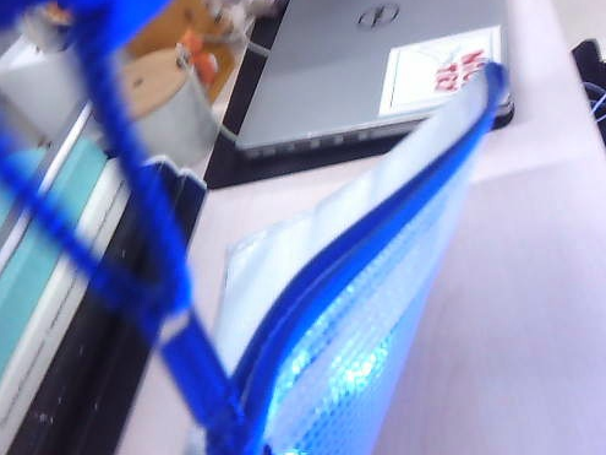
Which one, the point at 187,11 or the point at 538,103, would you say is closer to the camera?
the point at 538,103

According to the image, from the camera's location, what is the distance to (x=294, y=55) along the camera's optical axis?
0.558 metres

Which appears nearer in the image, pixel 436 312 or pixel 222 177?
pixel 436 312

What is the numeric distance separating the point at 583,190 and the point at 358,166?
0.540ft

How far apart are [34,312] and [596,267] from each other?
0.342 m

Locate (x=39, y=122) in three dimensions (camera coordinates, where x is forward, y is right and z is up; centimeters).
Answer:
(59.1, -27.7, 11.1)

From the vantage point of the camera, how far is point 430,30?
1.627 ft

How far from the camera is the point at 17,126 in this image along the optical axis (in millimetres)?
610

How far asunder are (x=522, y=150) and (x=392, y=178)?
0.381ft

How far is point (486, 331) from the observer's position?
309 mm

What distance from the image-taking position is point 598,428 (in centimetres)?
25.6

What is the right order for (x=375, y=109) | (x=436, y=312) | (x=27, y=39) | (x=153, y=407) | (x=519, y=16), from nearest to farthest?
(x=436, y=312) → (x=153, y=407) → (x=375, y=109) → (x=519, y=16) → (x=27, y=39)

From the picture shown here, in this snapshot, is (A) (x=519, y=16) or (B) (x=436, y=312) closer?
(B) (x=436, y=312)

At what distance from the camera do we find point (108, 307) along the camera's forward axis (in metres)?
0.394

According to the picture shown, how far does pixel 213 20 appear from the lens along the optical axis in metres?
0.617

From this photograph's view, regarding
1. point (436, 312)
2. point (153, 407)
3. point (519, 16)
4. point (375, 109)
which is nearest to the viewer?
point (436, 312)

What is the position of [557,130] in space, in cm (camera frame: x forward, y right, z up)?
(38.9, 17.6, 6.7)

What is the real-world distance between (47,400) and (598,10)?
1381 millimetres

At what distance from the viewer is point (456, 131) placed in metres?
0.336

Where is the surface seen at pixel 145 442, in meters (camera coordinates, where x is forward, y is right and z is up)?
(0.345, -0.098, -0.134)

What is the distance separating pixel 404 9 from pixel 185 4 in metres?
0.219

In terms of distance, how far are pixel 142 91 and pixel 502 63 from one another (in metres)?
0.305

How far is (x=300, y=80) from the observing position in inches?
20.61
